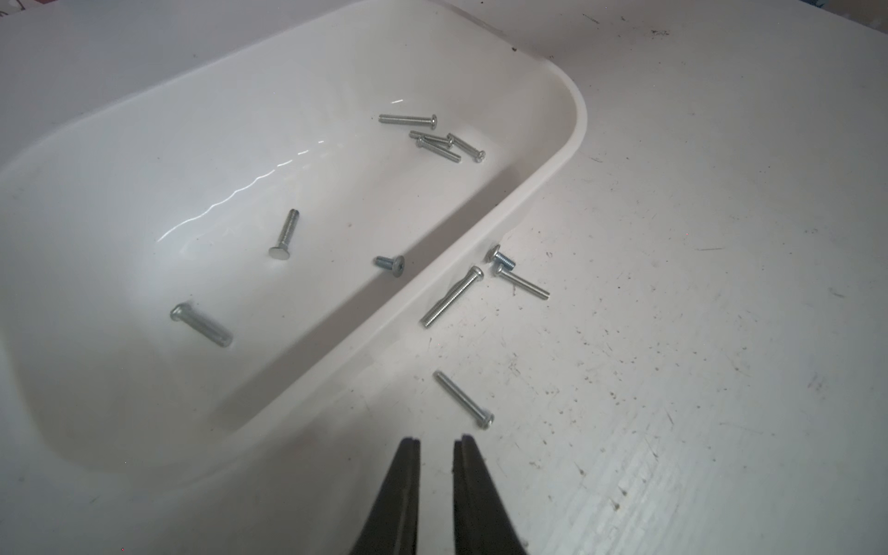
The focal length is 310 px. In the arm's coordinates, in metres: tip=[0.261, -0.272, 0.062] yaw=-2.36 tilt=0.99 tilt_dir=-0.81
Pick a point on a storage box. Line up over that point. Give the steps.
Storage box: at (571, 139)
Where the gripper would land: (434, 452)
Offset right in the picture ≈ 0.060 m
Offset up in the picture ≈ 0.115 m
Picture right, in the arm's axes = (cos(yaw), sin(yaw)) = (cos(-2.36), sin(-2.36)) = (-0.710, -0.704)
Picture up, in the arm's axes = (-sin(yaw), cos(yaw)) = (0.704, -0.710)
Move = offset right * picture right + offset up * picture up = 0.060 * (-0.710, -0.704) + 0.115 * (0.704, -0.710) = (0.038, -0.124) m
Goal = tip + move = (0.261, -0.272) + (0.038, -0.124) = (0.299, -0.396) m
Distance to move = sqrt(0.038^2 + (-0.124)^2) = 0.130 m
Lined up before moving (within 0.02 m)? 0.130 >= 0.02, so no
